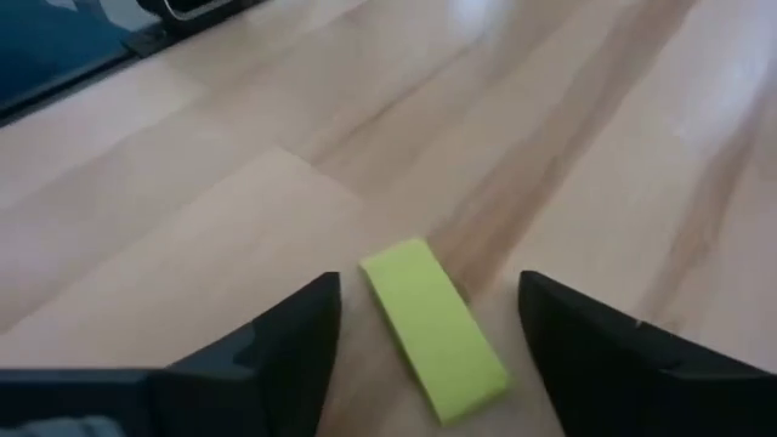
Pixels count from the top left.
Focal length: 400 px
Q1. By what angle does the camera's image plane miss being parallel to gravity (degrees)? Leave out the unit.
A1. 56

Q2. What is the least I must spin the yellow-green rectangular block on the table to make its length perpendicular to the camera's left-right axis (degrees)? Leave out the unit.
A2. 24

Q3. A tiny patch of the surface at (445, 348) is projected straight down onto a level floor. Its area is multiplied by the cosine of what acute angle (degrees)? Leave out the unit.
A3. 1

